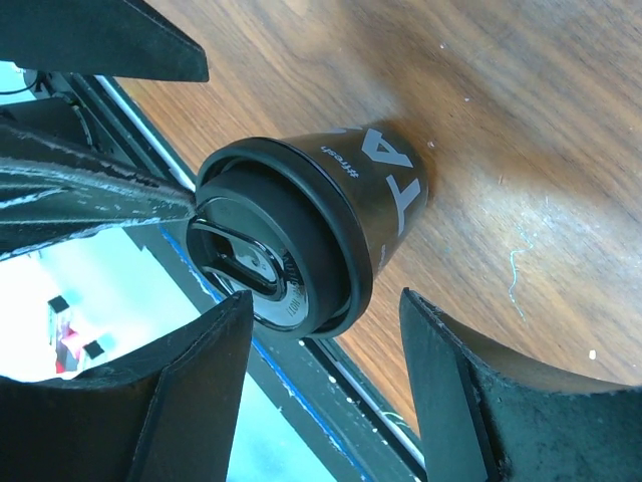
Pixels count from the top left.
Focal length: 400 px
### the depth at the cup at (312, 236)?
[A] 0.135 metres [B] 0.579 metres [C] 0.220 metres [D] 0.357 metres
[A]

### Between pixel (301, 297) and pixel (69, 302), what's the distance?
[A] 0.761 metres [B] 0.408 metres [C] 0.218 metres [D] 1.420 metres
[A]

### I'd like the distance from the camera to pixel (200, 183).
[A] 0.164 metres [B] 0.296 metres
[A]

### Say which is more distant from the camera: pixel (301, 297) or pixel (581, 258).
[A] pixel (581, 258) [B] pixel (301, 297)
[A]

